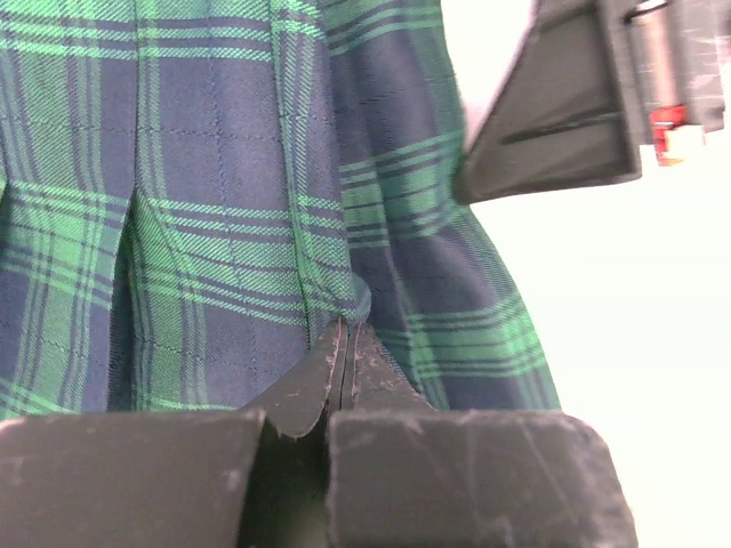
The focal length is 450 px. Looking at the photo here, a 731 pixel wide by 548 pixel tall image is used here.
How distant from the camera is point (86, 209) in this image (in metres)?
0.163

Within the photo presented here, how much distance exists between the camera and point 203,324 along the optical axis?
0.165 meters

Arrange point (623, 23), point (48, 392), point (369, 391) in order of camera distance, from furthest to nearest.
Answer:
1. point (48, 392)
2. point (623, 23)
3. point (369, 391)

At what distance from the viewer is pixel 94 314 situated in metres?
0.170

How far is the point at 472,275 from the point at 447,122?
6.8cm

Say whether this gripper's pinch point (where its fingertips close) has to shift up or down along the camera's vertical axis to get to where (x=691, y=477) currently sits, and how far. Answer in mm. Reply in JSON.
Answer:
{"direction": "down", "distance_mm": 117}

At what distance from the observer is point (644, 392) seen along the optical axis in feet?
0.889

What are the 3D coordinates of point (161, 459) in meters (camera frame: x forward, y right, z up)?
(0.032, -0.015, -0.013)

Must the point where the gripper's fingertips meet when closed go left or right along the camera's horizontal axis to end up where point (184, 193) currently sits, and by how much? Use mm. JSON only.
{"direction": "left", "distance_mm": 57}

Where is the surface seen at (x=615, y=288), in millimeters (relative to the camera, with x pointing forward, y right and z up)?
(246, 136, -4)

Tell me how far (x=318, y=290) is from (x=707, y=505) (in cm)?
33.3

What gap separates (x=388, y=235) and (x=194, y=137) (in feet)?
0.298

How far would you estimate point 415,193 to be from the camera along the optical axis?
196 millimetres

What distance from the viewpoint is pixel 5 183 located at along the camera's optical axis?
6.56 inches

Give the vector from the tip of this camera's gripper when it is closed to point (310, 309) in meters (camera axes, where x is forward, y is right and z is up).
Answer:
(0.002, -0.014, 0.006)

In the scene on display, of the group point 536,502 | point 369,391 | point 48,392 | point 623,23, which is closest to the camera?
point 536,502

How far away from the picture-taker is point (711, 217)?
0.239 meters

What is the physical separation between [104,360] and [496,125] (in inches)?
7.11

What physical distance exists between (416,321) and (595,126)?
0.358 feet

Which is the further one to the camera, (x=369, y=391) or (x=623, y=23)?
(x=623, y=23)

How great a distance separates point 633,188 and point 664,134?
0.310 feet

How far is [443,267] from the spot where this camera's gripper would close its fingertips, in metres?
0.069

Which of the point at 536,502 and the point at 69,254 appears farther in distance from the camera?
the point at 69,254

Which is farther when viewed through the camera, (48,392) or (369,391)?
(48,392)

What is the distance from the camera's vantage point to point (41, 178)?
0.163m

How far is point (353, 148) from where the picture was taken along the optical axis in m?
0.194

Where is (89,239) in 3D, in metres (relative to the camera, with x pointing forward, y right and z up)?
(0.165, -0.104, 0.015)
